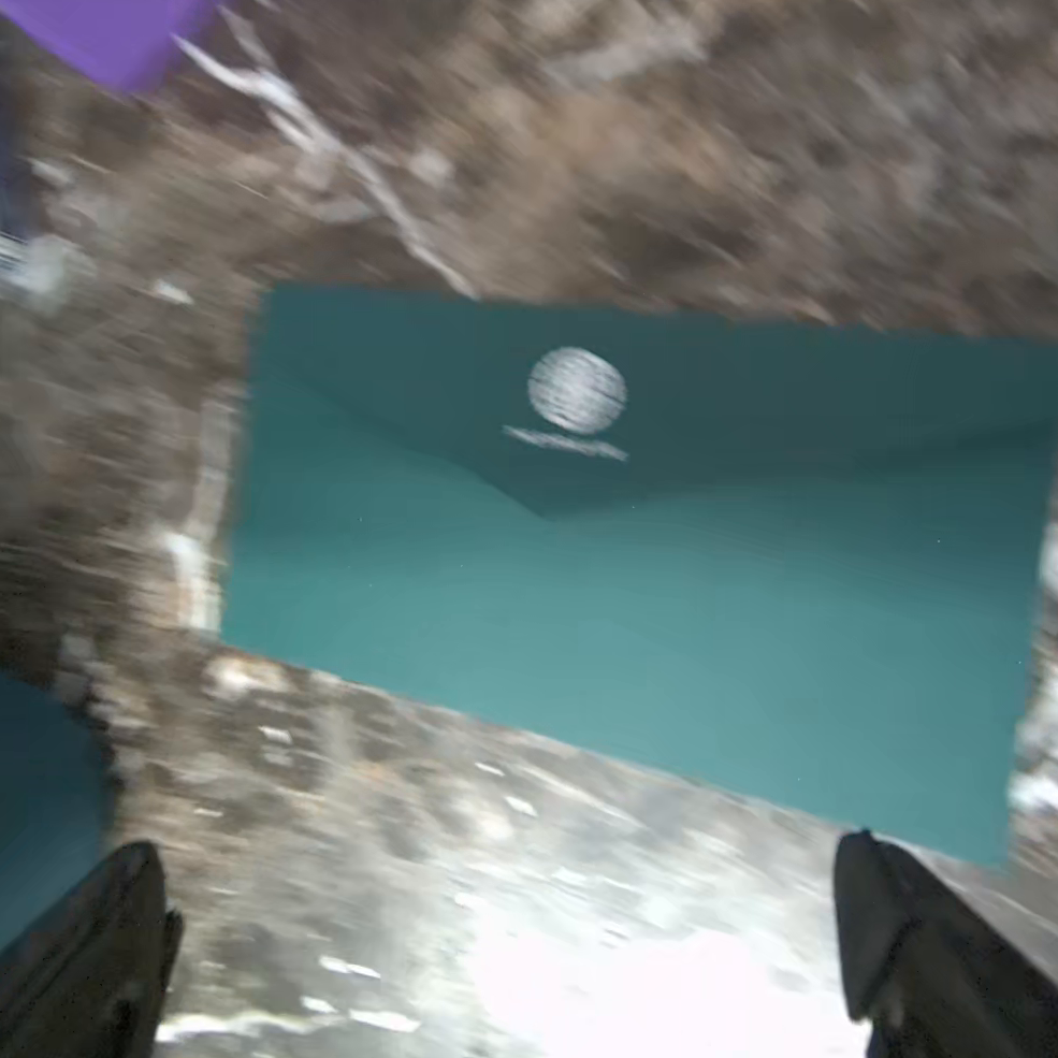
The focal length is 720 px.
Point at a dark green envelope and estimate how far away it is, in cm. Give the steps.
Location: (749, 604)
Opposite edges: (236, 509), (1035, 605)
Apparent size = √((1035 − 236)² + (605 − 509)²) = 805 px
Real size ≈ 21.8 cm
Distance = focal length × real size / apparent size = 720 × 21.8 / 805 = 19.5 cm
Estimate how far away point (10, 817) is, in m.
0.206
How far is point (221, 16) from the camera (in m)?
0.249
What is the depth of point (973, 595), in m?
0.166
